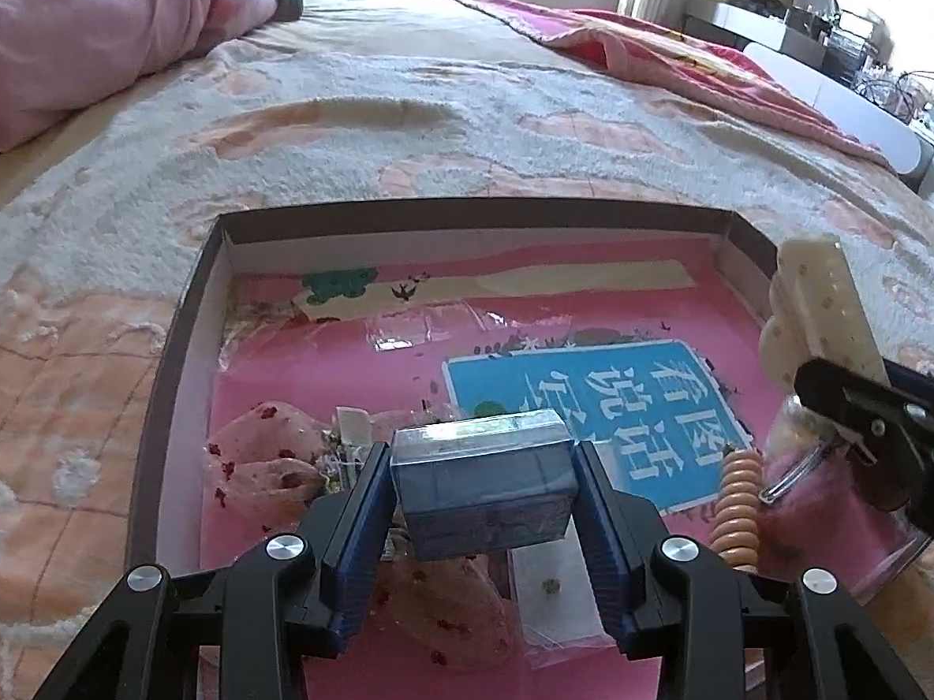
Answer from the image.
(1) Could you tell me the width of the small blue box? No need to be exact. Tell me briefly.
Solution: Roughly 0.04 m.
